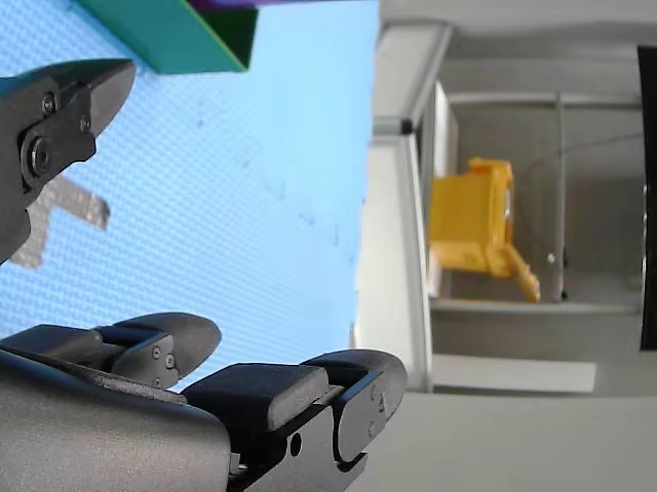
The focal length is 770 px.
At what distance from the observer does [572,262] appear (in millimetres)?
2126

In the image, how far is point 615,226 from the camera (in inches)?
82.67

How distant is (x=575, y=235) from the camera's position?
7.043 ft

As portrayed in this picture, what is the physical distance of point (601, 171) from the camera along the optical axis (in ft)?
7.109

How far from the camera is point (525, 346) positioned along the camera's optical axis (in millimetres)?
2112

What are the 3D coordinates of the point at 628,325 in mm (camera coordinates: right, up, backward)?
(959, -328, -1979)

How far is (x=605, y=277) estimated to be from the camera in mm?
2067

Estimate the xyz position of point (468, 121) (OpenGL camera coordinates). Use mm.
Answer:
(529, 300, -2357)

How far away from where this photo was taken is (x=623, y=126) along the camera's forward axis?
217.5 centimetres

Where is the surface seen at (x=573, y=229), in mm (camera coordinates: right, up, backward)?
(821, -44, -2156)

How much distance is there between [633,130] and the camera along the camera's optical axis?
84.84 inches

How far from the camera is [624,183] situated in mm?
2125
